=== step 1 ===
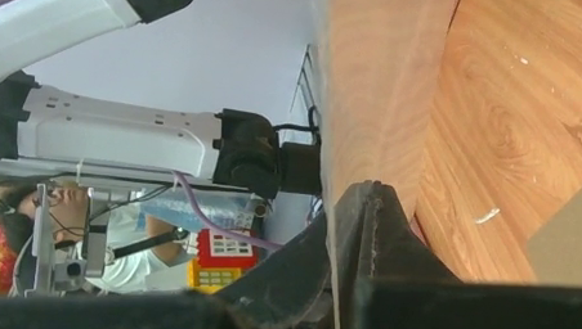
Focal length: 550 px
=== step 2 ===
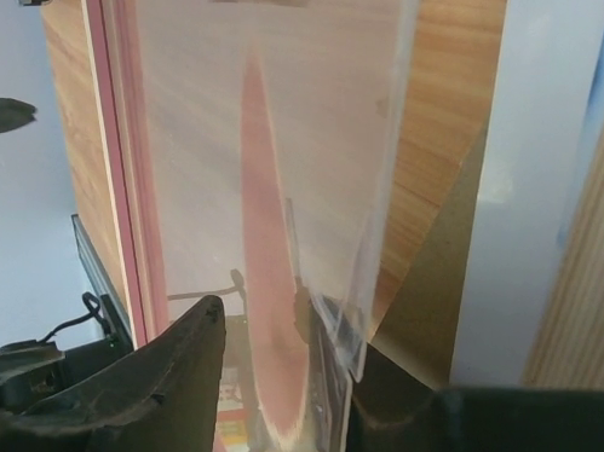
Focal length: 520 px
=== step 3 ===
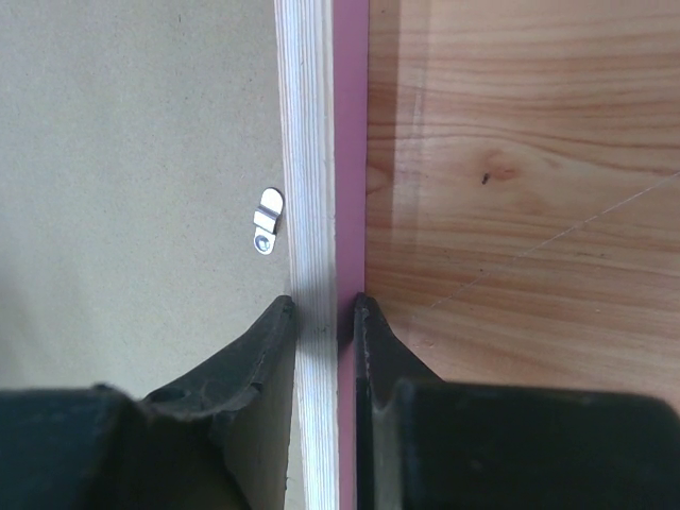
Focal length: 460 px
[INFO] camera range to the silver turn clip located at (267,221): 151 mm
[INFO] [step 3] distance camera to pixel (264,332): 109 mm
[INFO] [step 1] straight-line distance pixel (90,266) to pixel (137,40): 451 mm
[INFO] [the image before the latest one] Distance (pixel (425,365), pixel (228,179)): 124 mm
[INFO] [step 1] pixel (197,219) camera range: 1119 mm
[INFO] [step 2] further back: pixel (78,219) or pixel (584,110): Pixel (78,219)
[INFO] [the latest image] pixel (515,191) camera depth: 116 mm
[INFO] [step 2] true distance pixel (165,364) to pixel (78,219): 748 mm
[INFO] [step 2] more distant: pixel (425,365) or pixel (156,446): Pixel (425,365)
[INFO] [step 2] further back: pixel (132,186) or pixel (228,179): Pixel (132,186)
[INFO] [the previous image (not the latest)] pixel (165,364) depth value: 92 mm
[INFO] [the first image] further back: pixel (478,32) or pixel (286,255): Pixel (478,32)
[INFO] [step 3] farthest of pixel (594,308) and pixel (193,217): Pixel (193,217)
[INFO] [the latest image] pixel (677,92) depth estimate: 94 mm
